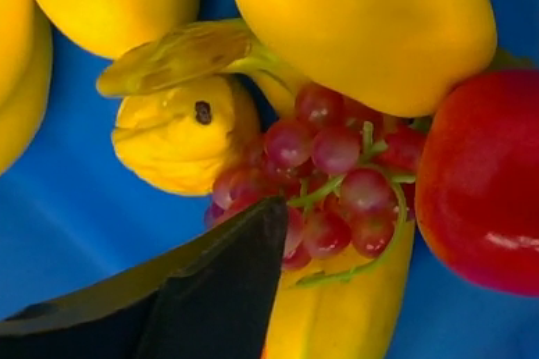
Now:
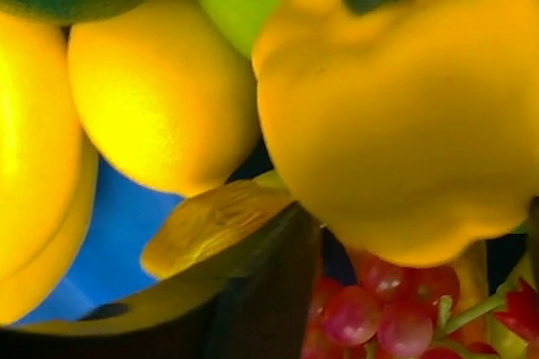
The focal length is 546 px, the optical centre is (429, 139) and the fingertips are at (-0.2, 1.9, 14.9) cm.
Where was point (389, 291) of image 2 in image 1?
[320, 119]
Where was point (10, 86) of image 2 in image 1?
out of view
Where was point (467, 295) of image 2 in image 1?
[388, 126]
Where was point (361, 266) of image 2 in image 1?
[297, 99]
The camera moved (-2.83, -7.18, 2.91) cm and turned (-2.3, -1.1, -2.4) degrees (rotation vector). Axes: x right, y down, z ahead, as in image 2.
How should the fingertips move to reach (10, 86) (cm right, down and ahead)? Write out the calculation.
In image 1: out of view, so can't triangulate
Estimated depth ≈ 18.0 cm
Right of the camera ≈ -14.0 cm
Down from the camera ≈ -1.8 cm
From the fingertips = (right, down, depth) - fingertips = (-14.0, -1.8, 18.0) - (-0.2, 1.9, 14.9) = (-13.8, -3.7, 3.1) cm
Would closing now pinch that exact spot? no
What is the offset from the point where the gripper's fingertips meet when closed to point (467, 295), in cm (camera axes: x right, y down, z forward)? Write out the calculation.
In image 1: (388, 126)
Lens distortion: small
Without the rotation = (388, 126) rotated by (2.3, 1.1, 2.4) degrees = (400, 103)
Disparity in y = 103 - 295 = -192 px
Pixels from centre = 103 - 139 = -36 px
Depth = (focal length * move down - pixels from centre * move ahead) / disparity = (546 * (-7.18) - (-36) * 2.91) / (-192) = (-3920.28 - (-104.76)) / (-192) = -3815.52 / (-192) = 19.9 cm
Right of the camera = (x - centre x) * depth / focal length = (467 - 429) * 19.9 / 546 = 1.4 cm
Down from the camera = (y - centre y) * depth / focal length = (295 - 139) * 19.9 / 546 = 5.7 cm
From the fingertips = (right, down, depth) - fingertips = (1.4, 5.7, 19.9) - (-0.2, 1.9, 14.9) = (1.6, 3.8, 5.0) cm
Would closing now pinch that exact spot? no
